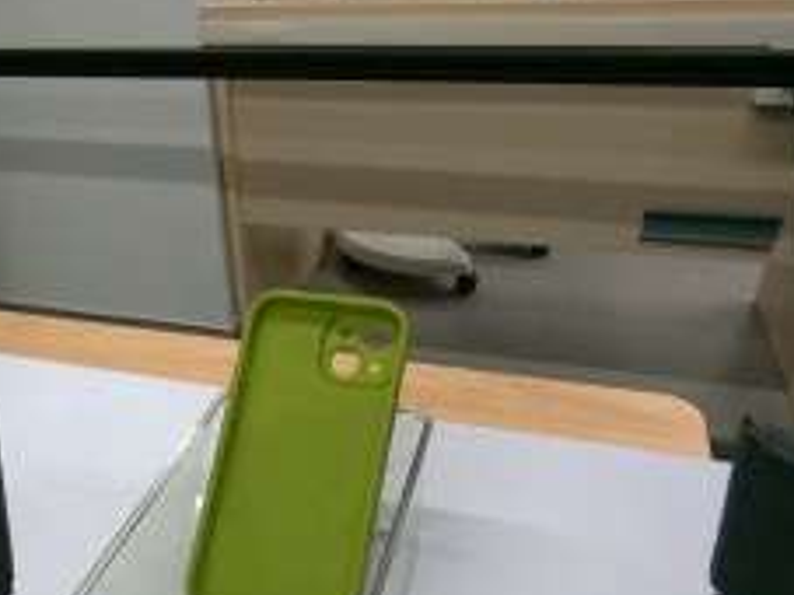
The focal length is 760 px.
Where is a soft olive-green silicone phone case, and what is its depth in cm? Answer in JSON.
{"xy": [274, 579], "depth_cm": 32.5}
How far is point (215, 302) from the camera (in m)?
1.73
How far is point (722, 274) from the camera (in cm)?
204.9
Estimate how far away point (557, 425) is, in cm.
47.4
